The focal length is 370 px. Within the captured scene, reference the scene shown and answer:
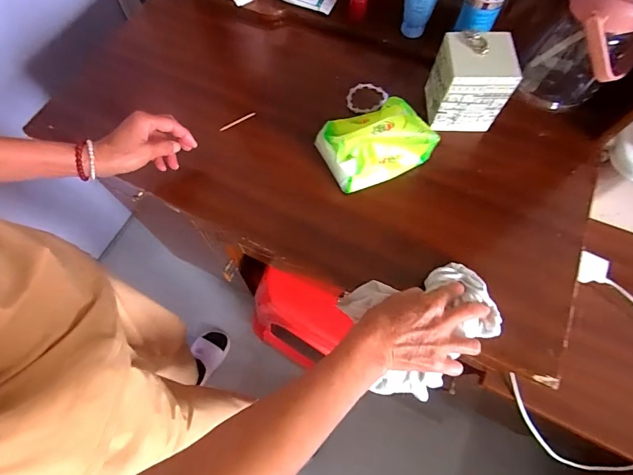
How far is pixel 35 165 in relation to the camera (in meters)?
0.37

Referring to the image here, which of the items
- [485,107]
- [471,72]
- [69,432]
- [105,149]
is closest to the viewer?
[69,432]

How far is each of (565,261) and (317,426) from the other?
37.4 cm

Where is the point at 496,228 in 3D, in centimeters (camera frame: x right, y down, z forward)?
(23.1, -1.4, 50.3)

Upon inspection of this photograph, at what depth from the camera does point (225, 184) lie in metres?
0.52

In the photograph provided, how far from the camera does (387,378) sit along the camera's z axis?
43.6 centimetres

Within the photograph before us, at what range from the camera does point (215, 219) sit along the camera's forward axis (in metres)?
0.50

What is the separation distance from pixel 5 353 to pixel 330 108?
483mm

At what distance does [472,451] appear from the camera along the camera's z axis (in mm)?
1247

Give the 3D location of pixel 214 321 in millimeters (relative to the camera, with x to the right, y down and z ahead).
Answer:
(-338, 271, 1225)

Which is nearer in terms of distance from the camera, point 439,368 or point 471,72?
point 439,368

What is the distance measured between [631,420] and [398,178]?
1.486ft

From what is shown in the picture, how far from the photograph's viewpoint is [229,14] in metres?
0.62

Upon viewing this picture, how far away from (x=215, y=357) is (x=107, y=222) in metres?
0.51

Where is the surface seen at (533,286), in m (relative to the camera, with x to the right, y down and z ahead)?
(0.258, 0.056, 0.476)

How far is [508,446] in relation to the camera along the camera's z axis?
48.10 inches

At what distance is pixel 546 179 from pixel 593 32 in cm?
18.3

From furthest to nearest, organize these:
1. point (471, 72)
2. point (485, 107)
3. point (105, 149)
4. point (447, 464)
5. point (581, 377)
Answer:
point (447, 464) → point (581, 377) → point (485, 107) → point (471, 72) → point (105, 149)

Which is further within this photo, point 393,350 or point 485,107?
point 485,107

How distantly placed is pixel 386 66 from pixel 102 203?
853 mm

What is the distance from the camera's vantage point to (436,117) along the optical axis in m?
0.53

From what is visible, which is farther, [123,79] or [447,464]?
[447,464]

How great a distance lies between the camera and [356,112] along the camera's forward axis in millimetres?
558
